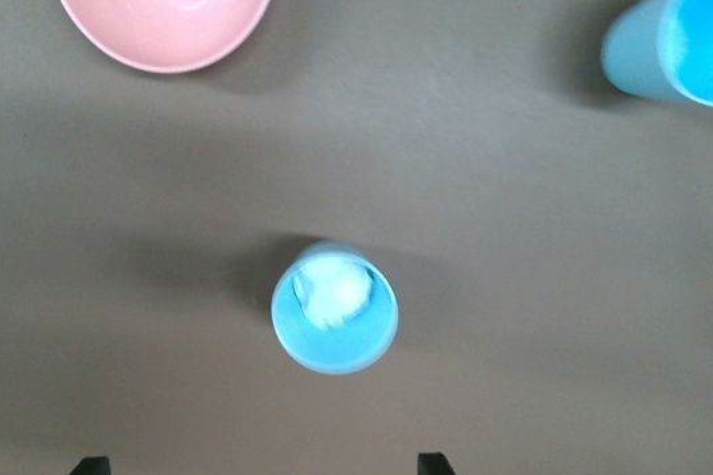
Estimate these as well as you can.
Operator: Loading items starting from the right side of the image, is the sky-blue cup at pixel x=663, y=26 loaded after or before the bright-inside blue cup at pixel x=349, y=349?
A) before
B) after
Robot: A
Operator: Reading the image from its right edge, does the bright-inside blue cup at pixel x=349, y=349 come later than the sky-blue cup at pixel x=663, y=26?
A) no
B) yes
Robot: B
